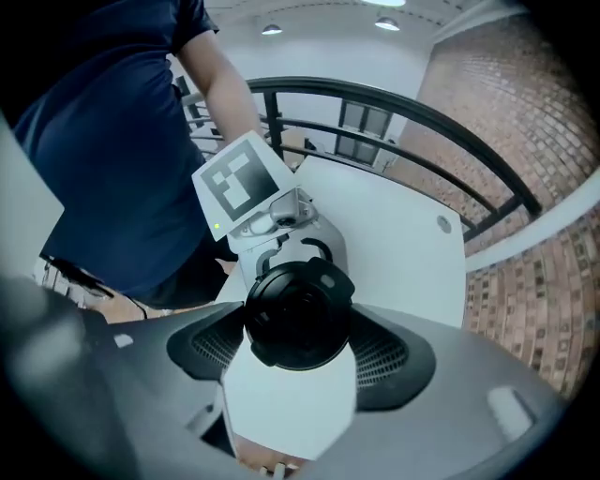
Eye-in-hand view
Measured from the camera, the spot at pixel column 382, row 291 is 10.6 inches away.
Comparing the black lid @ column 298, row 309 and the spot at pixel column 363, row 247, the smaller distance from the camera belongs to the black lid @ column 298, row 309.
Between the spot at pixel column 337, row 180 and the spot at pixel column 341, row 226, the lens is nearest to the spot at pixel column 341, row 226.
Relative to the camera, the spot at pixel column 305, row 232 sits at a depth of 6.3 inches.
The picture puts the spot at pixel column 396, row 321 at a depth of 2.7 inches.
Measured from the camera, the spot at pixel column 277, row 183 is 4.7 inches away.
